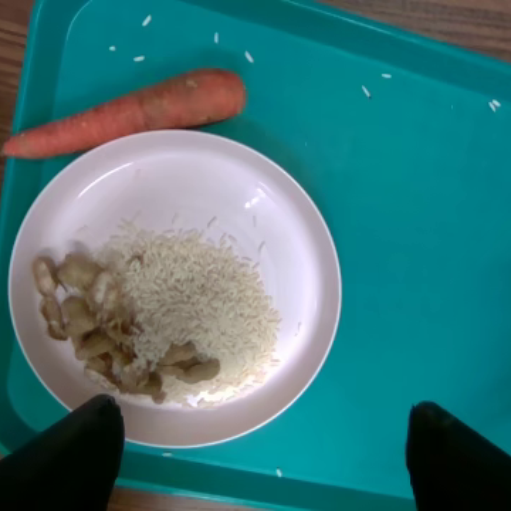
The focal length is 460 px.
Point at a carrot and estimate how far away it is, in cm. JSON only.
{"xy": [198, 98], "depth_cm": 23.4}
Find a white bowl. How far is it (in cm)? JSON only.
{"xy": [159, 175], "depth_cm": 25.9}
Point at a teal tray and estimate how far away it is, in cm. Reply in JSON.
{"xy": [484, 203], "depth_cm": 28.7}
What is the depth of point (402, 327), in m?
0.298
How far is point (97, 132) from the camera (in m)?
0.233
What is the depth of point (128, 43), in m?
0.250
